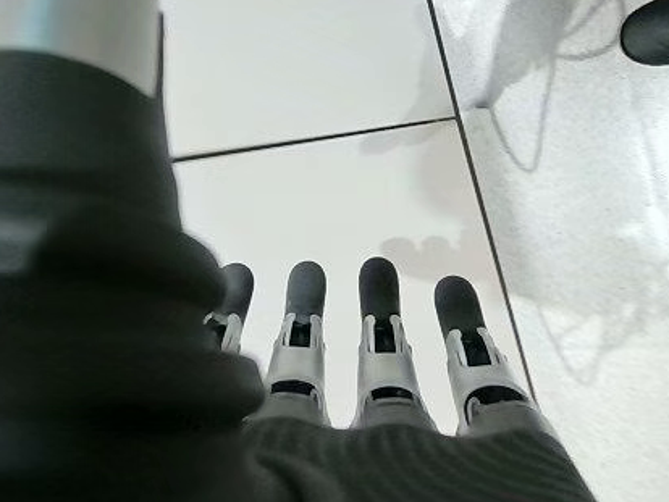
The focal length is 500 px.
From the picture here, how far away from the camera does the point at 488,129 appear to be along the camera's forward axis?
0.590m

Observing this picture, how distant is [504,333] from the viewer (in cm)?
53.2

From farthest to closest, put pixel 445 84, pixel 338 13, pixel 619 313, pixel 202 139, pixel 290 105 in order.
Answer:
pixel 619 313 > pixel 445 84 > pixel 338 13 > pixel 290 105 > pixel 202 139

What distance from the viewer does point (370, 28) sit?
1.281ft

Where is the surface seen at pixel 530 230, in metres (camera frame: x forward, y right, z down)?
(0.605, 0.228, -0.027)

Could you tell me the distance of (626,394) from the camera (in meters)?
0.620

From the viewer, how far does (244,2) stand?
267 millimetres

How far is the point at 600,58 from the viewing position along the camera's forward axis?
20.59 inches

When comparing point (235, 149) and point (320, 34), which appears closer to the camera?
point (235, 149)

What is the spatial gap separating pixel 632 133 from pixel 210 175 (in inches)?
18.97

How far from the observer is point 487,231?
578 millimetres

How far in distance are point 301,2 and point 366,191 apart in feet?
0.436

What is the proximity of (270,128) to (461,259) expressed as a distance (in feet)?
0.852

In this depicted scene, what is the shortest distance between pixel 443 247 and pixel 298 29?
0.226m

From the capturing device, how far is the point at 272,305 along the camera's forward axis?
10.08 inches

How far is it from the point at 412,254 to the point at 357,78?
140 mm

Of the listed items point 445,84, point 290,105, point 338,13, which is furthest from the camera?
point 445,84

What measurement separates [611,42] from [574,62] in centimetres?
3.7

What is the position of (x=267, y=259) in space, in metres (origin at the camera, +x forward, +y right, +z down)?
(0.257, -0.034, 0.004)

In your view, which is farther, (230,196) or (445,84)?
(445,84)

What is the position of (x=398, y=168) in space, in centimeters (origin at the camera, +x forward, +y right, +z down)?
(39.4, 5.0, -6.5)

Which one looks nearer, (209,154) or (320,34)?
(209,154)

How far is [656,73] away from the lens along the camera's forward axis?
0.508m
